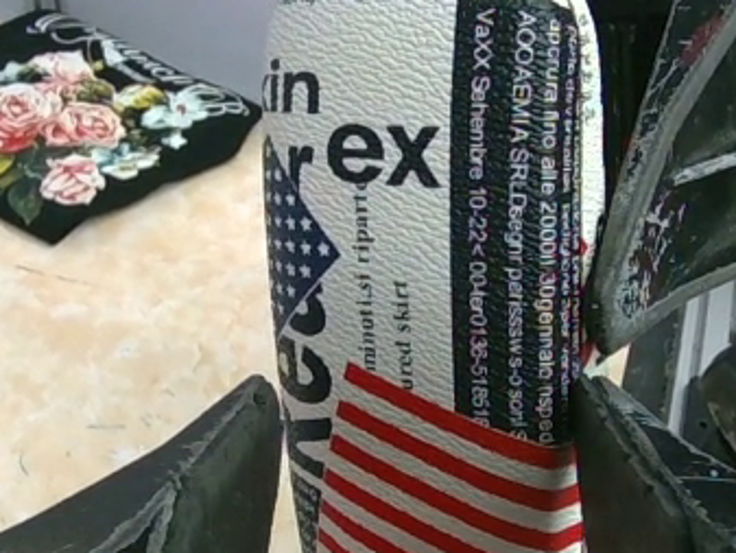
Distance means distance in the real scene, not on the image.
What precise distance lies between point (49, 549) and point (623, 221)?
102 millimetres

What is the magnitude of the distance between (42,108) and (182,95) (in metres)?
0.125

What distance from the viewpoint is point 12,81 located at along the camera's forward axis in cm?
77.8

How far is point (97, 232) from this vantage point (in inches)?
27.90

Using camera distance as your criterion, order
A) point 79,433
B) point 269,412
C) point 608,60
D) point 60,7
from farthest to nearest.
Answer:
point 60,7, point 79,433, point 608,60, point 269,412

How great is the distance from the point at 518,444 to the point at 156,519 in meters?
0.071

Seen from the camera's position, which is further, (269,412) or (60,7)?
(60,7)

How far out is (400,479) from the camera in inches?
5.86

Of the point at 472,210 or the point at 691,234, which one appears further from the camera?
the point at 691,234

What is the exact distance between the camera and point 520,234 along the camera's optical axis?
0.133m

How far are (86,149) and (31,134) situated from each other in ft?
0.160

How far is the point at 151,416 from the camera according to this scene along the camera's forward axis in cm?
59.4

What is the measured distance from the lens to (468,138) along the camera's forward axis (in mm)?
132

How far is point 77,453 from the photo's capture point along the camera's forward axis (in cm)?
56.6

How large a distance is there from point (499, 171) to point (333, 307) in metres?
0.037

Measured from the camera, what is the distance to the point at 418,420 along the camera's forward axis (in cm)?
14.4

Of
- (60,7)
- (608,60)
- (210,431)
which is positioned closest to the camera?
(210,431)

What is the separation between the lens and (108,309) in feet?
2.147

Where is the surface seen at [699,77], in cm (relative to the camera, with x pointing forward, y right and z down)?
(15.0, 6.0, -3.6)

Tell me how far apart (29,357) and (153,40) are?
1.441 feet

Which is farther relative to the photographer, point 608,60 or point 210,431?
point 608,60

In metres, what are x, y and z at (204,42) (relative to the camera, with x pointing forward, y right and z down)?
(0.905, -0.170, -0.243)

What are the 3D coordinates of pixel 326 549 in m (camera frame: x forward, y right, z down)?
(0.159, -0.008, 0.051)
